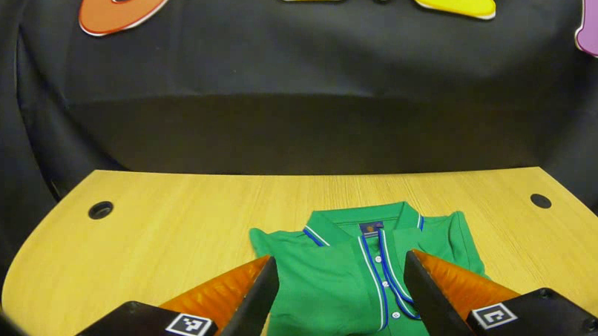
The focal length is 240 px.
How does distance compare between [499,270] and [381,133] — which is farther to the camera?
[381,133]

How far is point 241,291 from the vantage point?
10.2 centimetres

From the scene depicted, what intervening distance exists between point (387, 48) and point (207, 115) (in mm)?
292

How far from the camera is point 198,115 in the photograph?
35.7cm

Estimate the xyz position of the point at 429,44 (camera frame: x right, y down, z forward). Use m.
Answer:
(0.173, -0.206, 0.258)

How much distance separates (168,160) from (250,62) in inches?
10.48

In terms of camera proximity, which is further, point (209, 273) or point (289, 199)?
point (289, 199)

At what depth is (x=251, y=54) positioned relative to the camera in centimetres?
29.9

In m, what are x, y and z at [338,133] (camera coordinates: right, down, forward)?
(0.060, -0.060, 0.359)

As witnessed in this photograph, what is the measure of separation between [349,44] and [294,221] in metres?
0.297

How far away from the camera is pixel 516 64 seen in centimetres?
24.2

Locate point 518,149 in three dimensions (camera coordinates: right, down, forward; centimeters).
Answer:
(46.1, -4.5, 34.6)

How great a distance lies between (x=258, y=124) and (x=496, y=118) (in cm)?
41.4

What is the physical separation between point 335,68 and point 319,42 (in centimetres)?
4.9

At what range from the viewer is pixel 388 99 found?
31.4cm

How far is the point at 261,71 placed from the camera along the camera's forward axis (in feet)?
1.019

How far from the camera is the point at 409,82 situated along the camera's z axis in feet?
0.974

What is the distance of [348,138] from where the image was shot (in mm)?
363

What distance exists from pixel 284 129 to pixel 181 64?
0.704 ft

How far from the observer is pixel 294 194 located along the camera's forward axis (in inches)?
15.67

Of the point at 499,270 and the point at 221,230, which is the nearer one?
the point at 499,270
